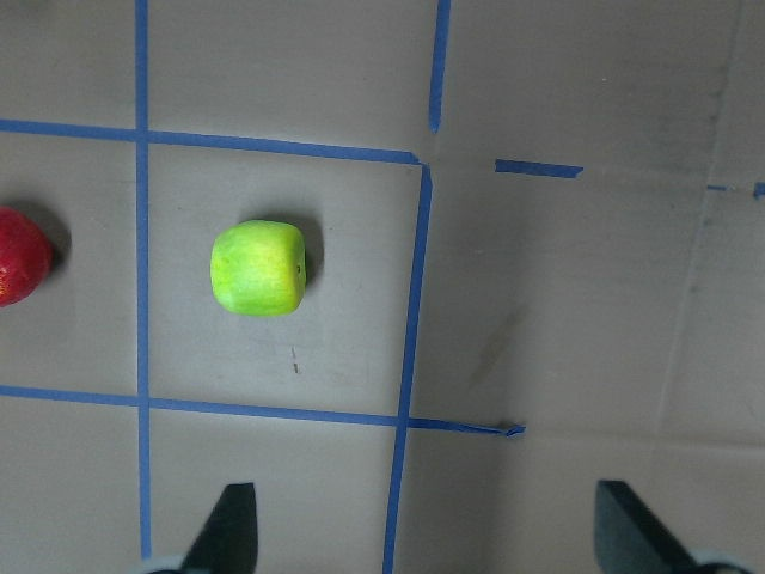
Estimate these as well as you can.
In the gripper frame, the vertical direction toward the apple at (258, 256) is up.
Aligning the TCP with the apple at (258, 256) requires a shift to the left.
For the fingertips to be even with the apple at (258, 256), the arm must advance 260 millimetres.
